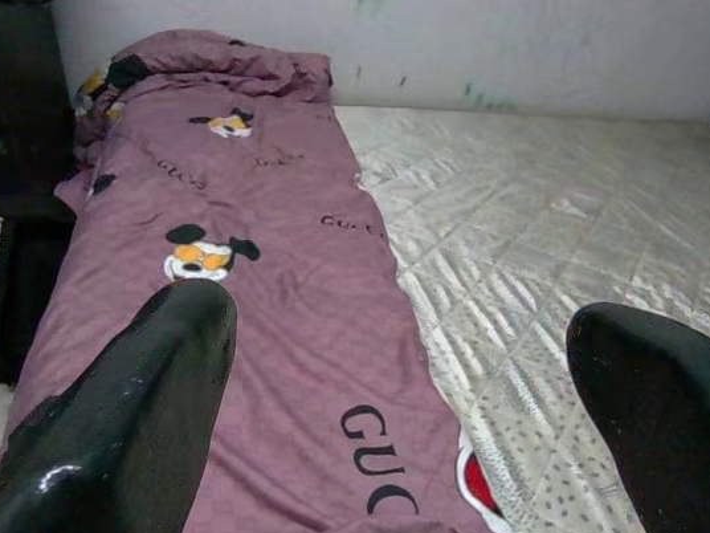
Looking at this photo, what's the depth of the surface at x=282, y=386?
51.9 cm
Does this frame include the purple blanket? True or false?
true
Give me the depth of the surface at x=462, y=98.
140.0 cm
